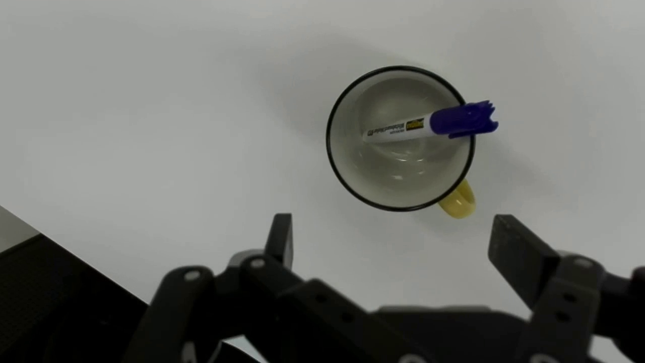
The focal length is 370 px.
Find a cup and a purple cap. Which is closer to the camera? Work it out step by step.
Cup: at (404, 175), depth ≈ 31.3 cm
Purple cap: at (464, 120), depth ≈ 20.9 cm
Compare the depths: 20.9 < 31.3
Closer to the camera: purple cap
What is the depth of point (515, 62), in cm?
27.9
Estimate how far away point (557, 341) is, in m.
0.075
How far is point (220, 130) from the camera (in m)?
0.381
